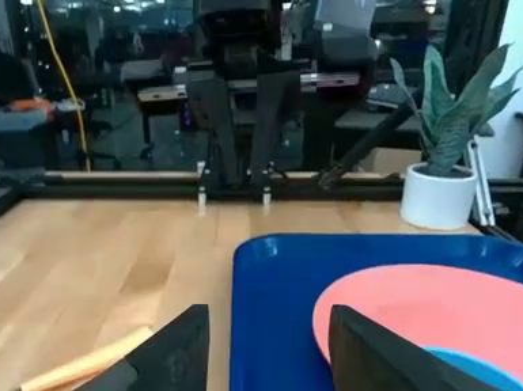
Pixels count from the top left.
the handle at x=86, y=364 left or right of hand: left
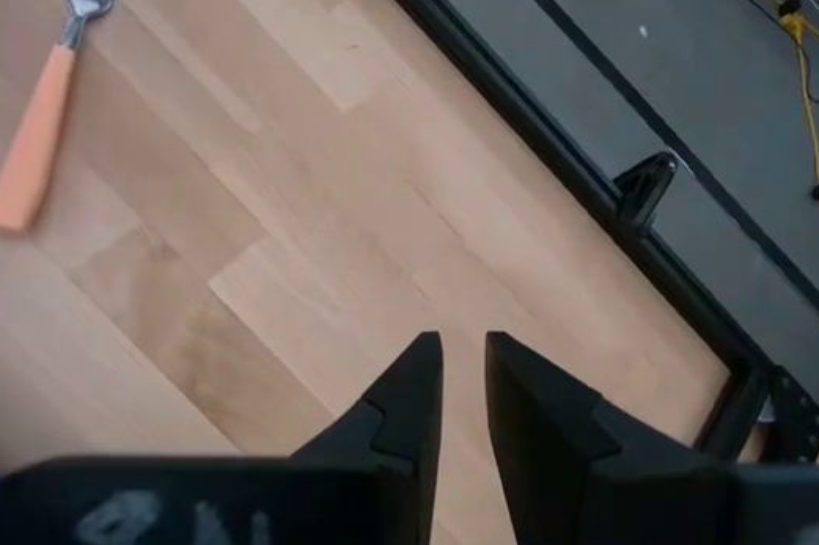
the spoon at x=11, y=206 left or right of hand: left
